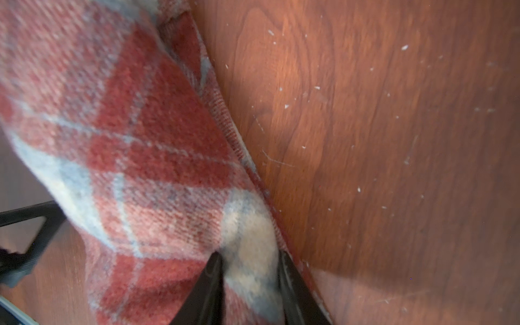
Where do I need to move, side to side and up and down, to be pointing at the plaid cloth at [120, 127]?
Left: 4.9 cm, up: 6.8 cm

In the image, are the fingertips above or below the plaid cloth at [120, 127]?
Below

